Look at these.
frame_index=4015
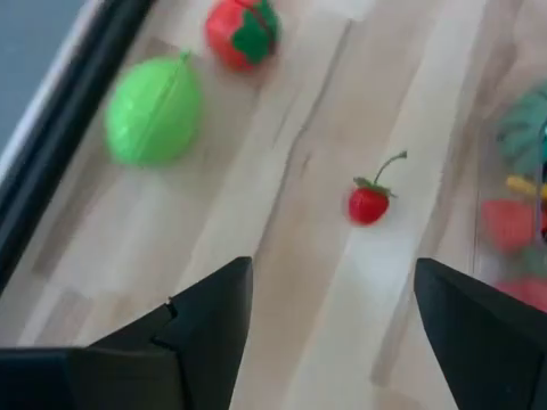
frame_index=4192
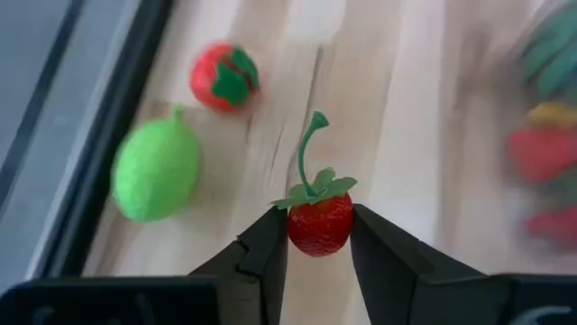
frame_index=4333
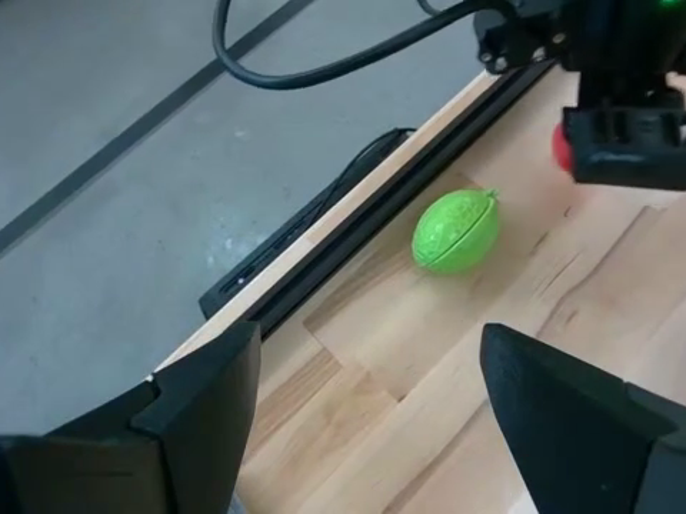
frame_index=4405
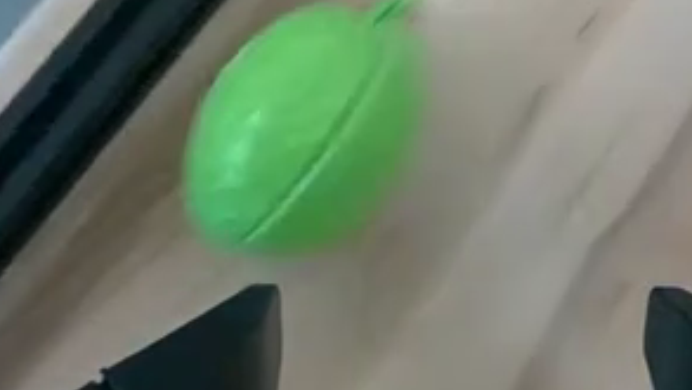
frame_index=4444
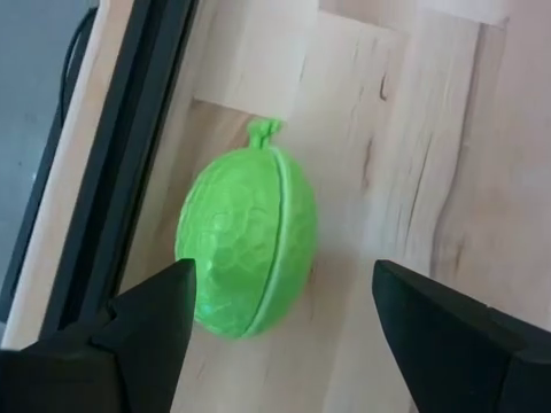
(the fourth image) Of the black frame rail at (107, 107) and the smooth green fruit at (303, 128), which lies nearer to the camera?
the smooth green fruit
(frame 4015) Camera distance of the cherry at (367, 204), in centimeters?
around 22.0 cm
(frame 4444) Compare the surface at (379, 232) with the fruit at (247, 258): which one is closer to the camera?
the fruit at (247, 258)
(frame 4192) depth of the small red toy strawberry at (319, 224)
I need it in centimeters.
around 9.4 cm
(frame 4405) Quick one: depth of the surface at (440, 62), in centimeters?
around 22.2 cm
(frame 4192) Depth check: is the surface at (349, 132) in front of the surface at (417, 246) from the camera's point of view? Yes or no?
no
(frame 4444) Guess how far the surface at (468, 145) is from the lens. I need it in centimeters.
around 17.1 cm
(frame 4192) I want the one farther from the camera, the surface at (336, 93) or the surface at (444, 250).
the surface at (336, 93)
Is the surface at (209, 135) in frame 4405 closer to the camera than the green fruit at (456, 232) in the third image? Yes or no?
yes
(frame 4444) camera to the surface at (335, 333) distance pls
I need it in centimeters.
around 16.0 cm
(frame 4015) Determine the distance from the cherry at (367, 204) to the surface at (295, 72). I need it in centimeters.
around 10.4 cm
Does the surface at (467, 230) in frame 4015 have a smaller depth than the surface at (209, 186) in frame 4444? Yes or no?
no
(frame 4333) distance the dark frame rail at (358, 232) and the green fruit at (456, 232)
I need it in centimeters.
around 7.4 cm
